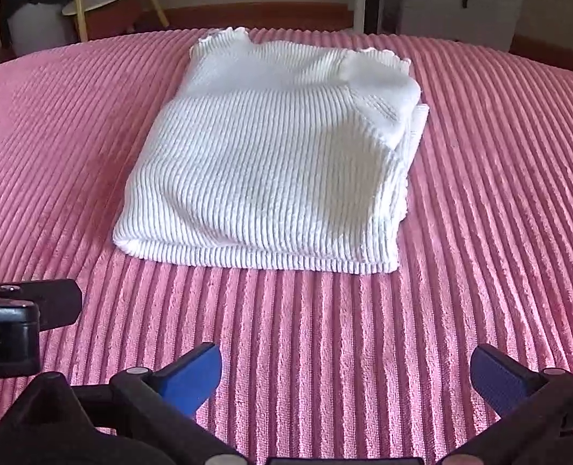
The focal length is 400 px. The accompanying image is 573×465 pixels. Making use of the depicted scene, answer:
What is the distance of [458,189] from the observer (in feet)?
0.97

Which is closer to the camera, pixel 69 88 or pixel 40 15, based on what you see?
pixel 69 88

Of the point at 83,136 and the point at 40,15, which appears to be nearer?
the point at 83,136

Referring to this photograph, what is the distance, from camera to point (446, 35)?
1.18 metres

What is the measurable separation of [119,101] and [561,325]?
0.46 meters

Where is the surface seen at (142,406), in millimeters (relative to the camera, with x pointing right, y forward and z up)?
(-32, 76, -36)

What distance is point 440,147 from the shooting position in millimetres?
322

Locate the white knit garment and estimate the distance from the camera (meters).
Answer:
[275,169], 0.250 meters

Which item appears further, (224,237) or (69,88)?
(69,88)

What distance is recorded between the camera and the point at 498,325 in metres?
0.22

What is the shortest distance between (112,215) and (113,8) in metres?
1.69

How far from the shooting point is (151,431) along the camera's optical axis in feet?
0.23

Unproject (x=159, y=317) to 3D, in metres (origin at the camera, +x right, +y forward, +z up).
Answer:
(-0.084, 0.251, -0.054)

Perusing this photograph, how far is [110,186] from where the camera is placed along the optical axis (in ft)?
1.07

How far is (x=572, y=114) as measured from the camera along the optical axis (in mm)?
346

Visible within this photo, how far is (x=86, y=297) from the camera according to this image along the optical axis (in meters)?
0.26

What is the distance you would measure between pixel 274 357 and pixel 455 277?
123 millimetres

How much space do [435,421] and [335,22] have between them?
1745 millimetres
